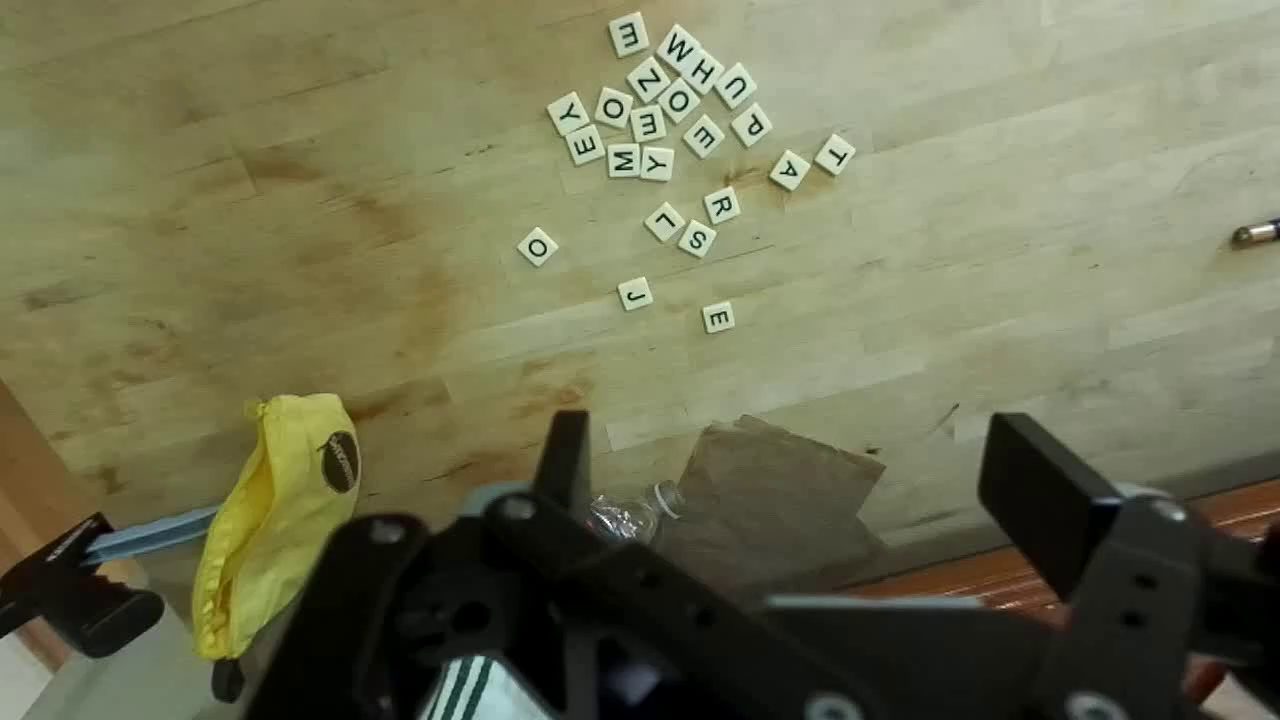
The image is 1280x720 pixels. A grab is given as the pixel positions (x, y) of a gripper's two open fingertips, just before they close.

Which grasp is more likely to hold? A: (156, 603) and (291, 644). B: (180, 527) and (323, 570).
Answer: B

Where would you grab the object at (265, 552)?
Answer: [[196, 525], [313, 563]]

